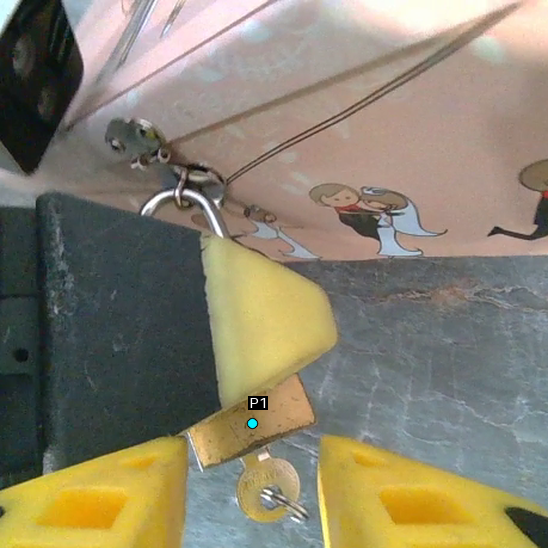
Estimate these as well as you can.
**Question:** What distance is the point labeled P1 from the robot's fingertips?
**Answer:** 13 mm

